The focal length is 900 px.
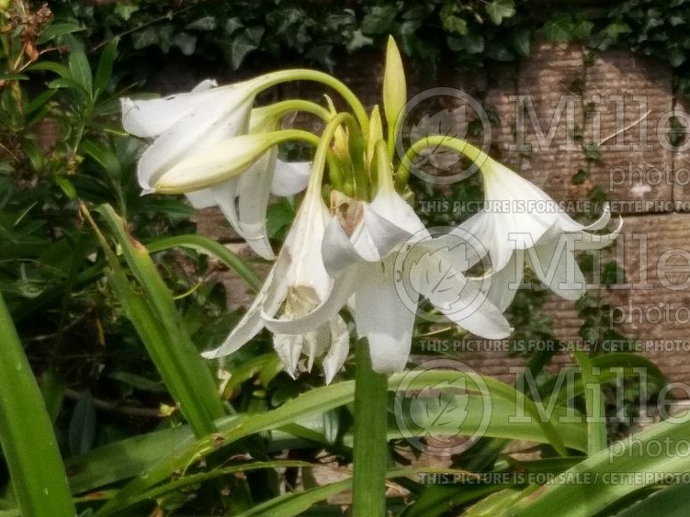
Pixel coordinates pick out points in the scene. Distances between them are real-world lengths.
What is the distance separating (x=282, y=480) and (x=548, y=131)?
1.16 m

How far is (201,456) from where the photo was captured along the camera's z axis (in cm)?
109

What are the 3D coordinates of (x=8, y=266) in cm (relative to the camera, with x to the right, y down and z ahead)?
(-54, 1, 147)

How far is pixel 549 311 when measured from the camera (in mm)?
2242

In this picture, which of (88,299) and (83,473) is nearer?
(83,473)

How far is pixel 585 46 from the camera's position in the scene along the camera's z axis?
86.1 inches

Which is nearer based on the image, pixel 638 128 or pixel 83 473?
pixel 83 473

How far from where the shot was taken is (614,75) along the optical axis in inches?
86.8

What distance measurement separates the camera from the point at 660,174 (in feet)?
7.28

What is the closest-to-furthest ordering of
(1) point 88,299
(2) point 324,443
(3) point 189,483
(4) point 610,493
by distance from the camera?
(4) point 610,493 → (3) point 189,483 → (2) point 324,443 → (1) point 88,299

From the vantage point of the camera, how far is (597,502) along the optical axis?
92 cm

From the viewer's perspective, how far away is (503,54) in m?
2.14

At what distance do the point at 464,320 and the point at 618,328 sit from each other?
1.65m

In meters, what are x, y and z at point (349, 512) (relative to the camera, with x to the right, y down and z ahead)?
(0.01, 0.35, 1.23)

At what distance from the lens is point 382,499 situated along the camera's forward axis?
30.3 inches

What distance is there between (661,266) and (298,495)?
1421 mm

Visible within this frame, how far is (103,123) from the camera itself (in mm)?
1546

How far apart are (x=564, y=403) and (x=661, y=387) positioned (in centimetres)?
36

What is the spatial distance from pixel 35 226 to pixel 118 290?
330 millimetres

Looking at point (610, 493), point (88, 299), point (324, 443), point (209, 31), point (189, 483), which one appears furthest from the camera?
point (209, 31)

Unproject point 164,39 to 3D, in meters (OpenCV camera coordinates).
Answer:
(-0.41, -0.50, 2.06)

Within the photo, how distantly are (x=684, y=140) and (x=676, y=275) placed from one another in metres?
0.34

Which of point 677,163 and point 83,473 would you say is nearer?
point 83,473
